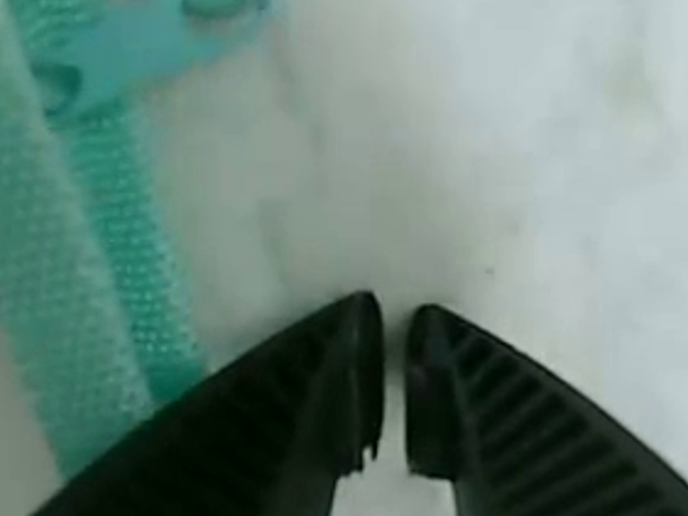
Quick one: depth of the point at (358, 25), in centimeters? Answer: I'd estimate 12.8 cm.
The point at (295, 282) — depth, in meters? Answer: About 0.143 m.
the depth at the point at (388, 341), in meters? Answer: It's about 0.144 m away.
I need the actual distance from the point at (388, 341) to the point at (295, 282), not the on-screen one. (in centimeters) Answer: Around 1.4 cm, point to point.
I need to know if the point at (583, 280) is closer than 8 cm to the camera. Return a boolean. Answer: False
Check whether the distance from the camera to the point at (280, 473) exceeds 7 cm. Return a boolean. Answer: True
